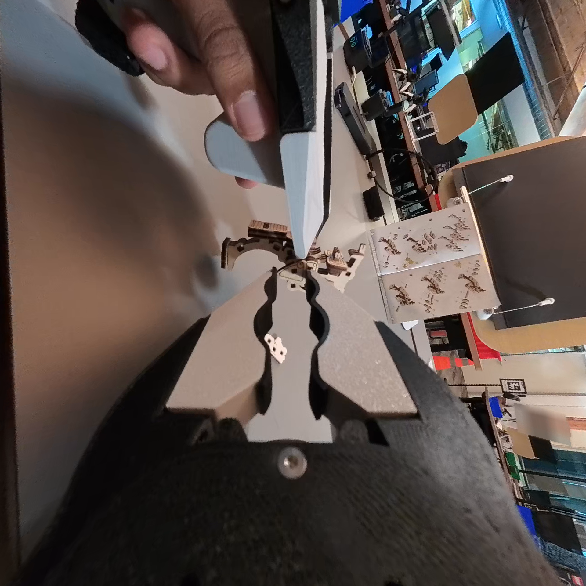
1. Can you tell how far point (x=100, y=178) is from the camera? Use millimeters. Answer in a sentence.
The camera is 123mm from point (x=100, y=178).
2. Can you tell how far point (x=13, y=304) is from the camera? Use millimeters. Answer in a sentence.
The camera is 91mm from point (x=13, y=304).
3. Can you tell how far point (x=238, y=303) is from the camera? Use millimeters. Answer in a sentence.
The camera is 102mm from point (x=238, y=303).
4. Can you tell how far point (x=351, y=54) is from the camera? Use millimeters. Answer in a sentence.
The camera is 604mm from point (x=351, y=54).
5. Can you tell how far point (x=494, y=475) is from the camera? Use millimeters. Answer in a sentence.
The camera is 52mm from point (x=494, y=475).
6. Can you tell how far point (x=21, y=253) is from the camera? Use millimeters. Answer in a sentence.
The camera is 96mm from point (x=21, y=253).
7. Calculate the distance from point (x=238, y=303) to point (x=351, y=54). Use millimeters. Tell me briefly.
792mm
